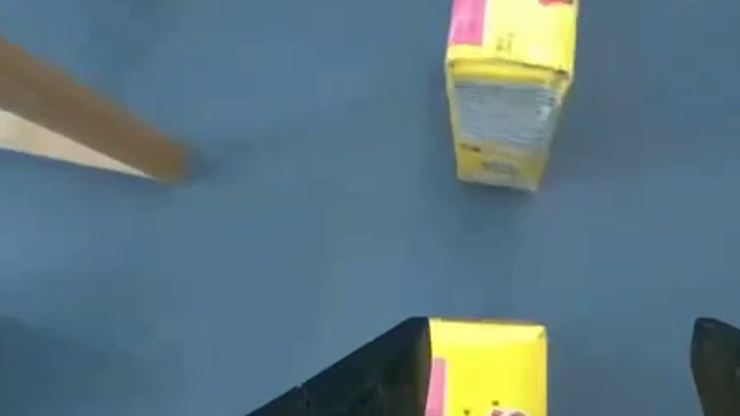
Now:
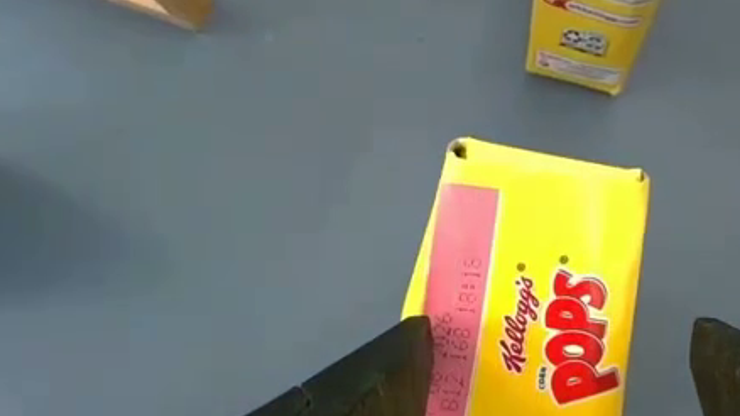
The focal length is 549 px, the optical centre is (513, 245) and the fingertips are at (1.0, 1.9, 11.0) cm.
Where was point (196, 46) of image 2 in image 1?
[175, 196]
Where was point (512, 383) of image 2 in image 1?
out of view
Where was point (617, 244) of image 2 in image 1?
[530, 384]
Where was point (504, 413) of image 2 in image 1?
out of view
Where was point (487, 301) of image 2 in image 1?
out of view
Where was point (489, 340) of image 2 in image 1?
out of view
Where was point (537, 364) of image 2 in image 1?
out of view
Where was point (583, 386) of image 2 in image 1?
out of view
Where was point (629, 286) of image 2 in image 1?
[541, 409]
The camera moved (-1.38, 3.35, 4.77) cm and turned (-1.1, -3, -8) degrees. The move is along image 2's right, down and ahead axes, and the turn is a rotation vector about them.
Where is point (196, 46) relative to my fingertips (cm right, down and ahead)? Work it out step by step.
Same point in image 1: (175, 196)
Lens distortion: small
Without the rotation = (175, 196) rotated by (1.1, 3, 8) degrees = (223, 144)
Disparity in y = 144 - 46 = 98 px
Pixels from centre = 144 - 245 = -101 px
Depth = (focal length * move down - pixels from centre * move ahead) / disparity = (549 * 3.35 - (-101) * 4.77) / 98 = (1839.15 - (-481.77)) / 98 = 2320.92 / 98 = 23.7 cm
Right of the camera ≈ -13.8 cm
Down from the camera ≈ -8.7 cm
Offset = (right, down, depth) - fingertips = (-13.8, -8.7, 23.7) - (1.0, 1.9, 11.0) = (-14.8, -10.6, 12.7) cm
Between the fingers? no
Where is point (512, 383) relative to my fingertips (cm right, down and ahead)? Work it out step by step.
Same point in image 1: out of view, so can't triangulate
Depth by eye ≈ 10.1 cm
Right of the camera = (x - centre x) * depth / focal length = (512 - 513) * 10.1 / 549 = 0.0 cm
Down from the camera = (y - centre y) * depth / focal length = (383 - 245) * 10.1 / 549 = 2.5 cm
Offset = (right, down, depth) - fingertips = (0.0, 2.5, 10.1) - (1.0, 1.9, 11.0) = (-1.0, 0.6, -0.9) cm
Between the fingers? yes
